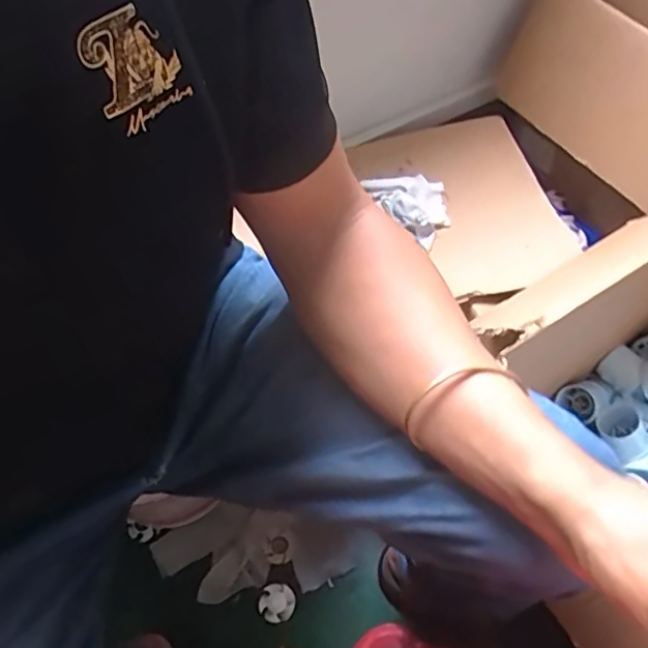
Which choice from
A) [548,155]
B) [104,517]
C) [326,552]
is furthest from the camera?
[548,155]

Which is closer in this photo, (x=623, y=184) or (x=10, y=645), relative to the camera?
(x=10, y=645)

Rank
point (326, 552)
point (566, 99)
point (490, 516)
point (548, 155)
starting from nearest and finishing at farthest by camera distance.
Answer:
point (490, 516) → point (326, 552) → point (566, 99) → point (548, 155)

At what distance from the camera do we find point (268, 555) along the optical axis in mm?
790

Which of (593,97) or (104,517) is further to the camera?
(593,97)

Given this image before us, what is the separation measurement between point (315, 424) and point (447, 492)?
103mm

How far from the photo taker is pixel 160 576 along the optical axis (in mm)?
797

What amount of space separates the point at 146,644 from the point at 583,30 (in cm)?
94.9

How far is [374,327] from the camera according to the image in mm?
344

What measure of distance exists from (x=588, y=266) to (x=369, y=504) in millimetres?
611

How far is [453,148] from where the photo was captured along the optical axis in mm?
926

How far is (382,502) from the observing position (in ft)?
1.222

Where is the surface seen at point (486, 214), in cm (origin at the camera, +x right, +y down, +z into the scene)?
(24.4, -16.4, 90.0)

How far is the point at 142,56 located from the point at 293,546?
690mm

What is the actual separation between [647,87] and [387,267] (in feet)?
1.983

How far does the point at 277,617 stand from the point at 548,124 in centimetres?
78.5

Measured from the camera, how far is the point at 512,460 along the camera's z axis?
0.954 feet

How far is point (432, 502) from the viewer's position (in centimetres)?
35.3

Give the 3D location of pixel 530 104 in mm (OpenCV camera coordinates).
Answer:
(312, -332, 904)

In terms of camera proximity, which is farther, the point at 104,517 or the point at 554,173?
the point at 554,173

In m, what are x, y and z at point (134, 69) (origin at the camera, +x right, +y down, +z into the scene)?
(-0.074, -0.099, 0.234)

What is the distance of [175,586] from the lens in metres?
0.789

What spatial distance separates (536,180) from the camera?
86.1cm
